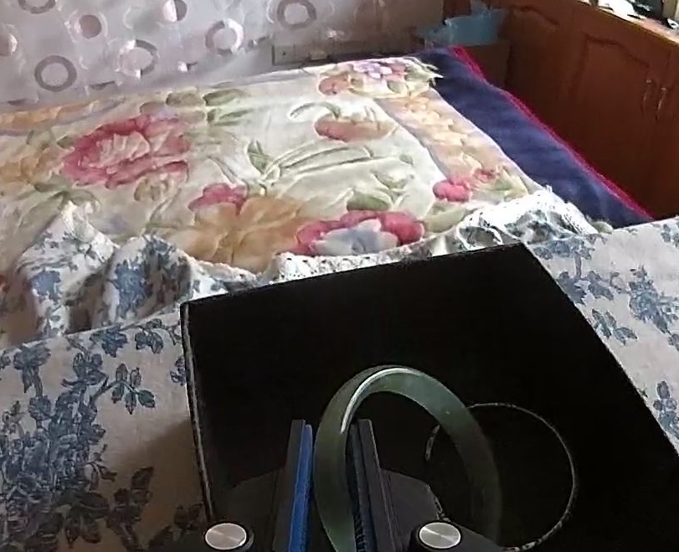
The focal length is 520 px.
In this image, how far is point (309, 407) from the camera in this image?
0.184 metres

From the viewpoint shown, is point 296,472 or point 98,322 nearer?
point 296,472

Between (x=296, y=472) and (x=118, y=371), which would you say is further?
(x=118, y=371)

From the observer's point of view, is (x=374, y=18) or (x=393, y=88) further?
(x=374, y=18)

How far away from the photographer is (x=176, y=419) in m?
0.192

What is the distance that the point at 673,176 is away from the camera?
1.211 meters

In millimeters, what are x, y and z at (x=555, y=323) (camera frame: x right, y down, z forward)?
(77, 16, 172)

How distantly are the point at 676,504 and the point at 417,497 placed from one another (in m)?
0.091

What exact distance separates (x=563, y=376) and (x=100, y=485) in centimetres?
17.5

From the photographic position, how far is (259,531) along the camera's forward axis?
3.19 inches

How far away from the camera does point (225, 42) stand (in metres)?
1.810

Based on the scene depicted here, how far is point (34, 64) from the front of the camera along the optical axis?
5.079 ft

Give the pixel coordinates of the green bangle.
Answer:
(442, 434)

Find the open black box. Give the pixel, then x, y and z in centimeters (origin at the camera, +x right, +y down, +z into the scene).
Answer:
(626, 409), at (9.0, 4.0, 13.8)

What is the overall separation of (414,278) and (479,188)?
731mm

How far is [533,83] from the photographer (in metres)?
1.648

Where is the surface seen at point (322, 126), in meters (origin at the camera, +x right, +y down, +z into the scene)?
(-0.034, -0.306, 1.029)

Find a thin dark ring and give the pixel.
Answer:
[563, 467]

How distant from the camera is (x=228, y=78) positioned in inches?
74.97

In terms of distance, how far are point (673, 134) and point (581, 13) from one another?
1.621 ft
